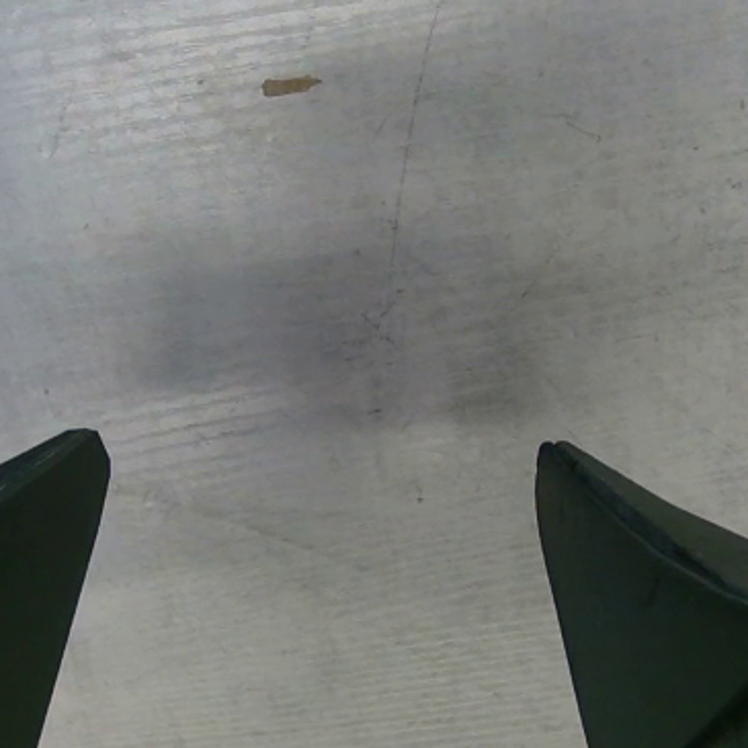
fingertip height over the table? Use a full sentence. The fingertips are 4.7cm off the table.
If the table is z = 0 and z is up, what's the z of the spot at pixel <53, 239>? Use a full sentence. Measured up from the table, the spot at pixel <53, 239> is at 0.0cm.
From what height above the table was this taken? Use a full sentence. The lens's height over the table is 18.3cm.
